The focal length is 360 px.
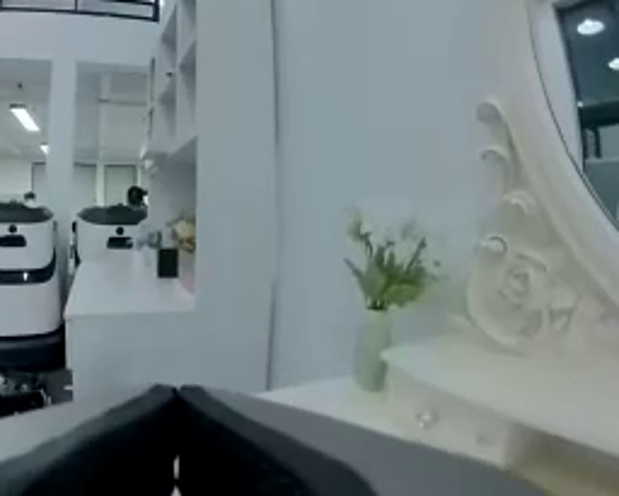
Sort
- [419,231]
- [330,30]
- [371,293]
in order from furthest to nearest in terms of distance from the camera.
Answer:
1. [330,30]
2. [371,293]
3. [419,231]

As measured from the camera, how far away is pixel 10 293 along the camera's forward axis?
172.9 cm

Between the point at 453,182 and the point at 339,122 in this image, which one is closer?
the point at 453,182

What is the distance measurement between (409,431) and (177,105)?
3.986 ft

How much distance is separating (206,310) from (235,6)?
95.7cm

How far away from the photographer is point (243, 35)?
3.368 feet

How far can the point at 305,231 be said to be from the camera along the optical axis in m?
0.997

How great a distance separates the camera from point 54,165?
2520 mm

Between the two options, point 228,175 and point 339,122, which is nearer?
point 339,122

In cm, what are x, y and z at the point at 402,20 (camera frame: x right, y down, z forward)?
(20.6, -43.1, 66.9)

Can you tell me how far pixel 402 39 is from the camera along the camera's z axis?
67.8 cm

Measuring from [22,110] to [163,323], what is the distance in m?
4.140

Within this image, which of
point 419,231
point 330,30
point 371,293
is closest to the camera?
point 419,231

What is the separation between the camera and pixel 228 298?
1055mm

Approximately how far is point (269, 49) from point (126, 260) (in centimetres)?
135.8

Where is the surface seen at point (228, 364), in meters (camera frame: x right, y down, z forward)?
(-0.230, 0.355, 1.078)

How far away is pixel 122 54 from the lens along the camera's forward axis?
108.48 inches

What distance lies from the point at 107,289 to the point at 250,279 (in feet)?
1.740

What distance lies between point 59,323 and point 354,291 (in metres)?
2.153

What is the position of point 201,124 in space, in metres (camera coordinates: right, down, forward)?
(-0.292, -0.353, 0.973)

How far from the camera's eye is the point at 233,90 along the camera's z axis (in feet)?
3.340

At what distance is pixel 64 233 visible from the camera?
8.293 feet

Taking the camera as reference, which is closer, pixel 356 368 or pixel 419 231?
pixel 419 231
